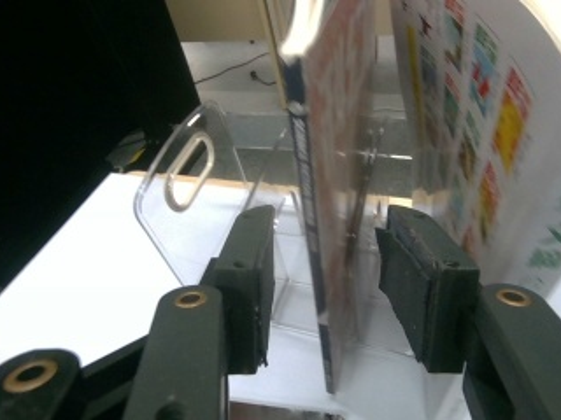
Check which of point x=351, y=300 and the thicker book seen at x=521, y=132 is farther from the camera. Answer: point x=351, y=300
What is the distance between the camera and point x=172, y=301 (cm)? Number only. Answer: 6.7
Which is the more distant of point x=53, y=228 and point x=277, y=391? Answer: point x=53, y=228
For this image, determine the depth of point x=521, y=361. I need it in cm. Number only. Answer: 5.1
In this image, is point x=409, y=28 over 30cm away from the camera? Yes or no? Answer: no
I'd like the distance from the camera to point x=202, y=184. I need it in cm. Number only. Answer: 34.5
